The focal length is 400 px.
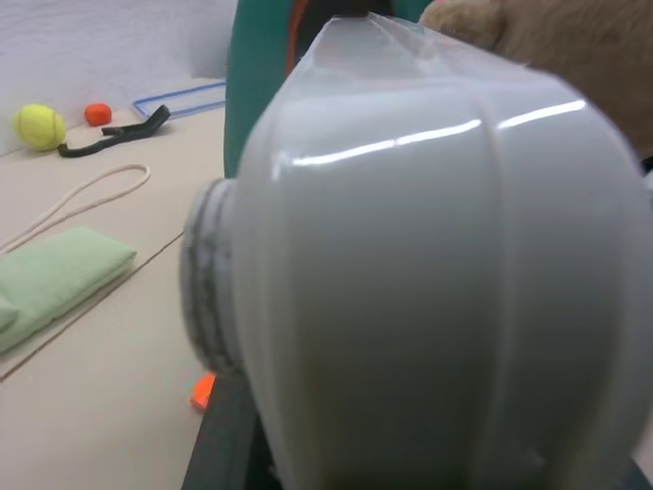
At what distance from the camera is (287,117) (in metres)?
0.066

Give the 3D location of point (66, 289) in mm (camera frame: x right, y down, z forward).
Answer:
(-176, 29, 270)

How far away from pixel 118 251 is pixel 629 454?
1.030 feet

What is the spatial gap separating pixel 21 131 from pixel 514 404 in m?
0.729

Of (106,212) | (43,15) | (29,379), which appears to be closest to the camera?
(29,379)

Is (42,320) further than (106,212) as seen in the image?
No

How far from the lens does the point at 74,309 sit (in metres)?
0.278

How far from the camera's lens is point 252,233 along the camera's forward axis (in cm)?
6.1

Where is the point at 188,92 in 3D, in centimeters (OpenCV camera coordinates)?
(-29.7, -33.2, 85.9)

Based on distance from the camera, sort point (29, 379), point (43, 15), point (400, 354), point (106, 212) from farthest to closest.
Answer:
point (43, 15), point (106, 212), point (29, 379), point (400, 354)

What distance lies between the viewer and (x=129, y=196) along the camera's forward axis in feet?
1.406

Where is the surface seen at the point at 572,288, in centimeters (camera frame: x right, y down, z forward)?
(3.5, 0.6, 5.6)

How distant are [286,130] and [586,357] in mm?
57

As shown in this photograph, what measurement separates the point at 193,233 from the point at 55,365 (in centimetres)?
23.8

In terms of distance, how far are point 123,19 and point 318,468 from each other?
2.889 feet

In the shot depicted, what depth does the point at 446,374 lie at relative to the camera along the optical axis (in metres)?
0.059

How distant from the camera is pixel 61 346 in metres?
0.253

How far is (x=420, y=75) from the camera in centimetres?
7.9

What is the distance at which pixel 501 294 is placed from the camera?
2.25 inches

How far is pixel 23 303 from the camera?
25.5 centimetres

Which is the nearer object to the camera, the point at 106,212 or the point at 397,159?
the point at 397,159
